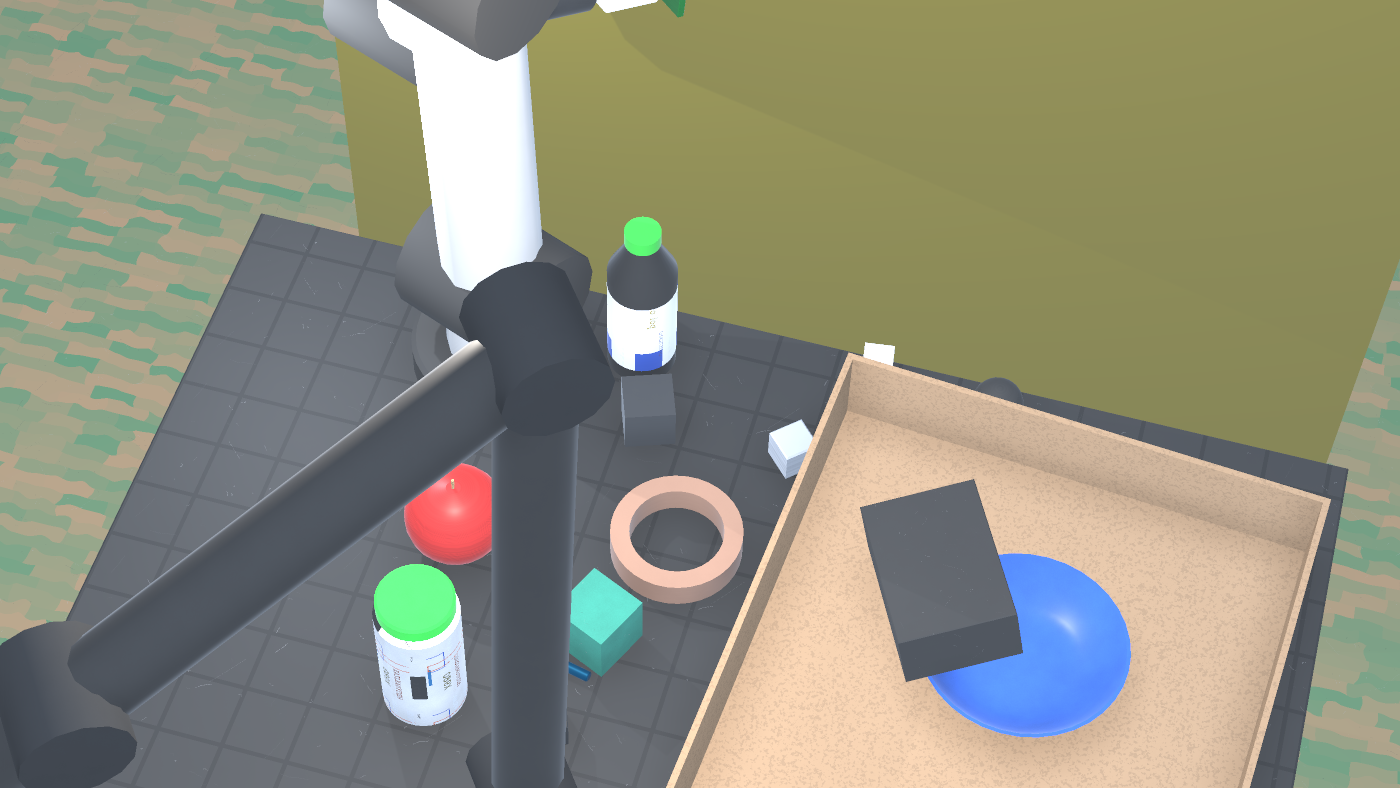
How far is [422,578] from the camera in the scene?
6.812 ft

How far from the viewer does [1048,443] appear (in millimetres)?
2279

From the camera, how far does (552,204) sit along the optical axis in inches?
106.01

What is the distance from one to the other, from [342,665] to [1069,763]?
0.567 metres

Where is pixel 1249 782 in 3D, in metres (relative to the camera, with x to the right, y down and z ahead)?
(0.403, 0.285, 2.067)

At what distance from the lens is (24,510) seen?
3045mm

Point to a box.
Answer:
(941,580)

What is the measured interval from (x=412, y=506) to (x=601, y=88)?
0.509m

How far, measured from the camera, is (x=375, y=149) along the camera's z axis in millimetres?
2700

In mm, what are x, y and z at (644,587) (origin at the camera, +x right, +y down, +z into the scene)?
(-44, 153, 2225)

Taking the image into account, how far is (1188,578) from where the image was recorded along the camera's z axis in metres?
2.254

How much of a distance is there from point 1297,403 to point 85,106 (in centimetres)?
154.3

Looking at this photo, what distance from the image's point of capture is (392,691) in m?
2.129

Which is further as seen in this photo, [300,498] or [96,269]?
[96,269]

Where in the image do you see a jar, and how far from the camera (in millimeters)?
(420, 645), 2064 millimeters

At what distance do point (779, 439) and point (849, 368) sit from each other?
81 millimetres

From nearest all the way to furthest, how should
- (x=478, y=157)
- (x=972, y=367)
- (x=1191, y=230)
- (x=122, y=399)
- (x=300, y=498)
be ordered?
1. (x=300, y=498)
2. (x=478, y=157)
3. (x=1191, y=230)
4. (x=972, y=367)
5. (x=122, y=399)

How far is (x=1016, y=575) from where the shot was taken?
7.298 feet

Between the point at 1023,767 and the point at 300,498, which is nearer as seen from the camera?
the point at 300,498
